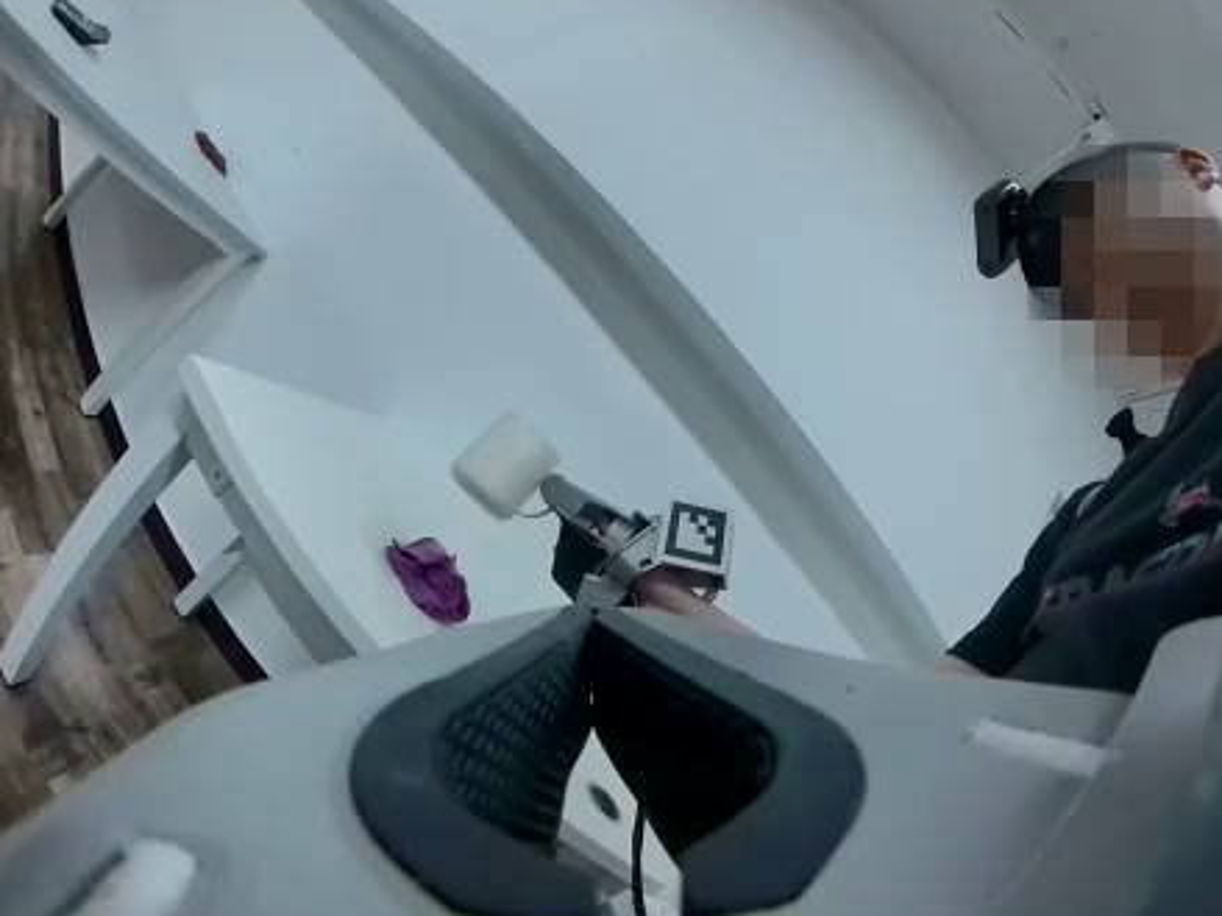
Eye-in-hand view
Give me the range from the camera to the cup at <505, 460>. 41.7 cm
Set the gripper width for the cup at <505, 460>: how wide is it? 9.0 cm
